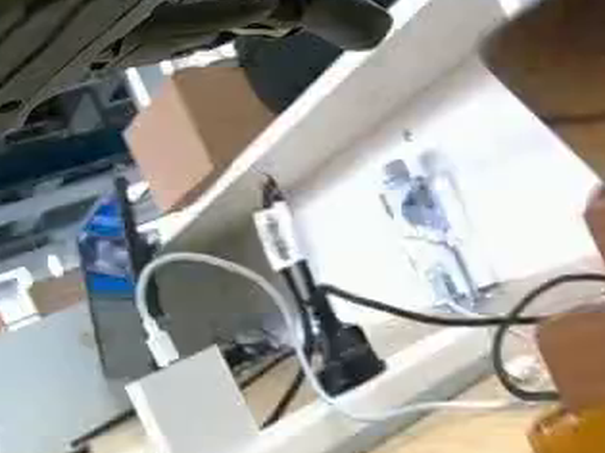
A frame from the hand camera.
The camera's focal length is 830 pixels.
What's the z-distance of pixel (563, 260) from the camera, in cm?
Approx. 78.9 cm.

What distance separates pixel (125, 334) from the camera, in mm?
Approx. 1541 mm.

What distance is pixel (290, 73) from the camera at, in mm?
Approx. 795 mm.

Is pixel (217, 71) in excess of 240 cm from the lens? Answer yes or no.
No.

